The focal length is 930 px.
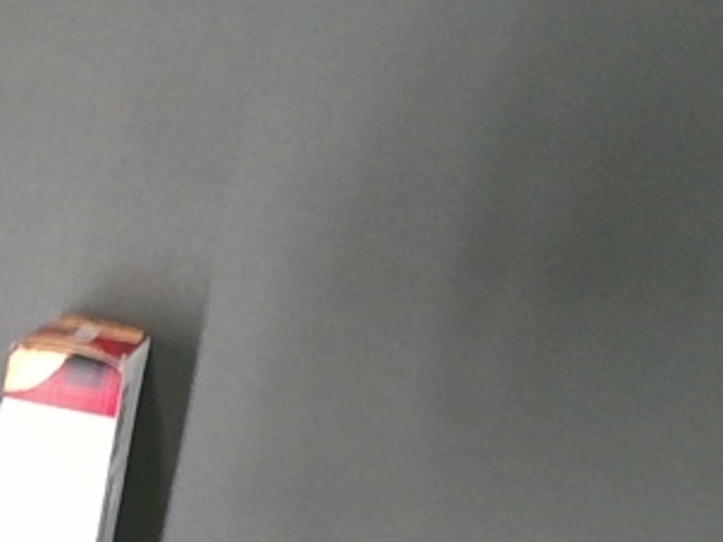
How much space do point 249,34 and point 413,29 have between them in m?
0.07

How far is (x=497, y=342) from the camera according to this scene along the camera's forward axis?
405 mm

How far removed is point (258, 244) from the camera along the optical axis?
0.39 meters

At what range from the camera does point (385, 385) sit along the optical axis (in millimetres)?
403

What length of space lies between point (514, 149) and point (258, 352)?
135mm

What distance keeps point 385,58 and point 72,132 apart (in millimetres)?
131

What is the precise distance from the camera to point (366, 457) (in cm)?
40.5

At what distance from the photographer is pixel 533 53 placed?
1.301ft

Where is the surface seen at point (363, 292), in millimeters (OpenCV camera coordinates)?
(0, 10, 398)

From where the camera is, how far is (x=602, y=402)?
0.41 meters

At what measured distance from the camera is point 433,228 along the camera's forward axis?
399mm

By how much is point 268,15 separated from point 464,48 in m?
0.08

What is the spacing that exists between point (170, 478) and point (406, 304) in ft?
0.42

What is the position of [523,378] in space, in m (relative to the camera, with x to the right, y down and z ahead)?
(0.069, 0.047, 0.408)

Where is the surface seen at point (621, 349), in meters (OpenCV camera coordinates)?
(0.110, 0.035, 0.410)

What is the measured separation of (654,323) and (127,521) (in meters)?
0.24

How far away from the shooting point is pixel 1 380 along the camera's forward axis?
387 mm

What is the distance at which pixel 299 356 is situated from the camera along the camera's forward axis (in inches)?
15.68
